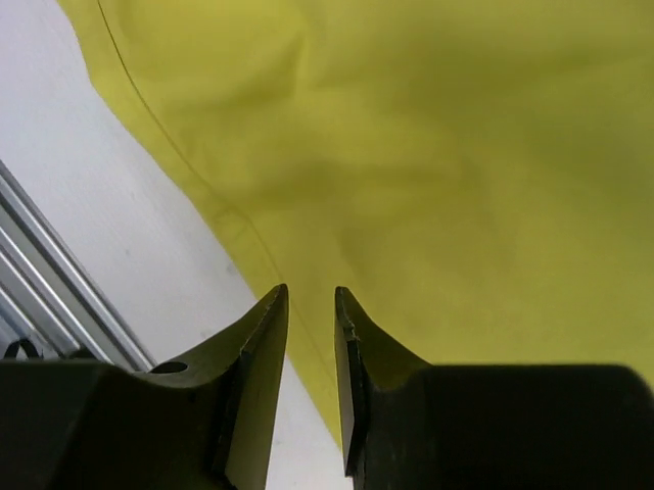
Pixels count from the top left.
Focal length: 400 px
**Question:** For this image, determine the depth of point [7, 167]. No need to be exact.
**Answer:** approximately 0.23 m

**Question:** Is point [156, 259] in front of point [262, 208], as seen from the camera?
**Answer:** nope

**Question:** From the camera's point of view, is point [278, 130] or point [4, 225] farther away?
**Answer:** point [4, 225]

